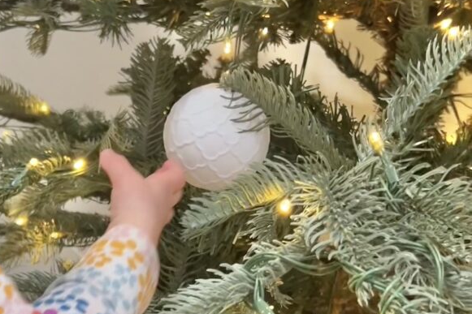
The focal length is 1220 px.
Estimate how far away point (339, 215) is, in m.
0.686
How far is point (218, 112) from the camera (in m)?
0.782
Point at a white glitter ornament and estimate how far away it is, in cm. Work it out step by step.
Location: (213, 137)
Edge pixels: (178, 100), (244, 171)
Span in pixels = √((244 − 178)² + (171 − 100)²) = 97 px
True span ≈ 6.3 cm
Distance from the camera = focal length × true span ÷ span in pixels = 1220 × 6.3 ÷ 97 = 79.2 cm
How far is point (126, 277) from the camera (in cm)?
78.9
